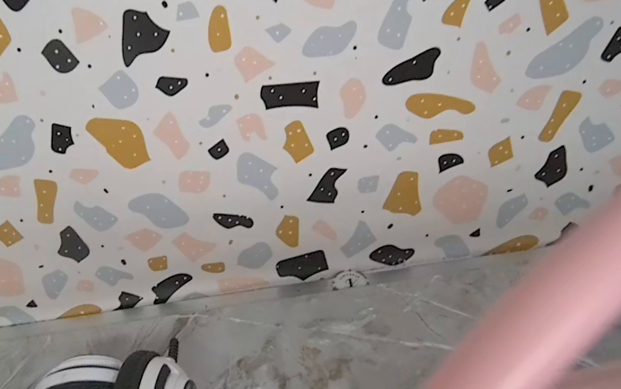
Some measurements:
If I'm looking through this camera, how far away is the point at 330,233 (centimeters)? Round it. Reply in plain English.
Seen from the camera, the point at 330,233 lies at a depth of 60 cm.
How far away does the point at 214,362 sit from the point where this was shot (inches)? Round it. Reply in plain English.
The estimated depth of the point at 214,362 from the camera is 20 in.
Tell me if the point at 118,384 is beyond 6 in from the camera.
yep
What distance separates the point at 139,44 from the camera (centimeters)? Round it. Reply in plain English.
From the lens, the point at 139,44 is about 44 cm away.
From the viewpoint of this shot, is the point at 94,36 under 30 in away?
yep
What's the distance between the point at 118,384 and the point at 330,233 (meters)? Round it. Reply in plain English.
As the crow flies, the point at 118,384 to the point at 330,233 is 0.29 m.
